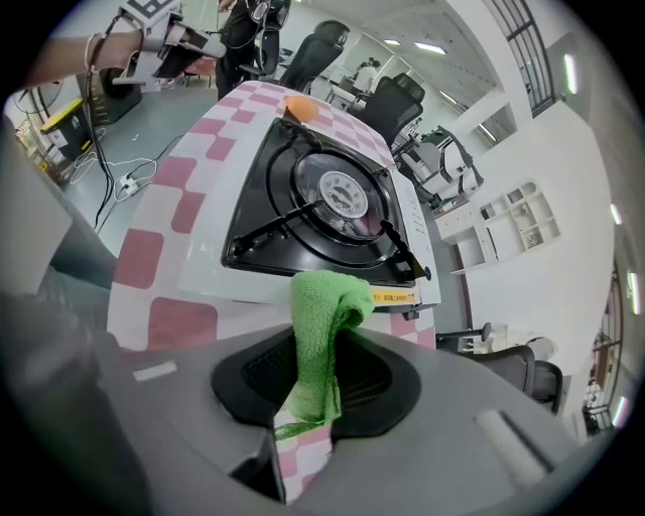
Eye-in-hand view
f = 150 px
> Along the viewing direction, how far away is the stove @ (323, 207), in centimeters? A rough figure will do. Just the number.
16
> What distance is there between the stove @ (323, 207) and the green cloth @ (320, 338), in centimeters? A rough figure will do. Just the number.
12
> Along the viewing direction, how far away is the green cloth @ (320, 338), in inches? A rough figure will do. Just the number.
3
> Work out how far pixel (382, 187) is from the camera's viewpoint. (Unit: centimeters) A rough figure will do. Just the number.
20
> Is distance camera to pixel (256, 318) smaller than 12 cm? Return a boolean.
false
